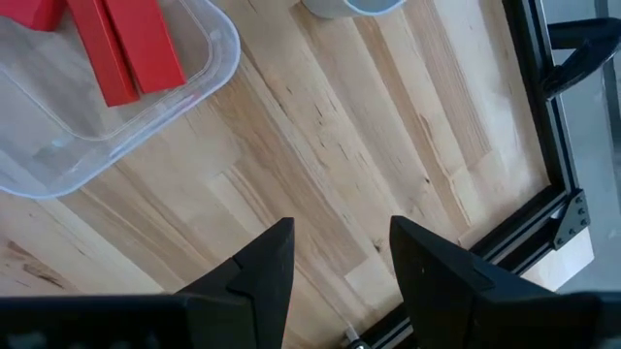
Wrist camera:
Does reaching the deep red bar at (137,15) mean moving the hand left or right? Left
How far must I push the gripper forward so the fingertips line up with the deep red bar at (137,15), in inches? Around 4.8 inches
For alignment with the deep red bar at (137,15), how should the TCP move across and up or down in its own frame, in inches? Left 4.9 inches, up 3.2 inches
